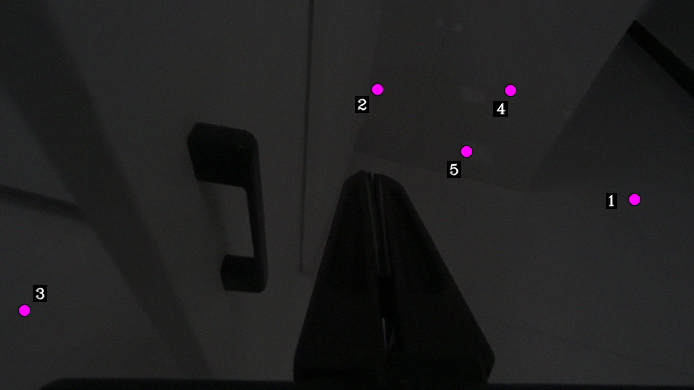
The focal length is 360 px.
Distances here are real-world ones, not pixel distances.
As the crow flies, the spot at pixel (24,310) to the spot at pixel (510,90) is one thousand three hundred thirty-two millimetres.
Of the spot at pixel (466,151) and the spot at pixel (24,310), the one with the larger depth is the spot at pixel (466,151).
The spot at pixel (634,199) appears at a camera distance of one thousand three hundred thirty-three millimetres.
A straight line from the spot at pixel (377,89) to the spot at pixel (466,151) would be three hundred sixty-two millimetres long.
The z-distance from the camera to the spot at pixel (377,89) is one thousand one hundred six millimetres.
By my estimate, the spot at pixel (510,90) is one thousand fifteen millimetres from the camera.
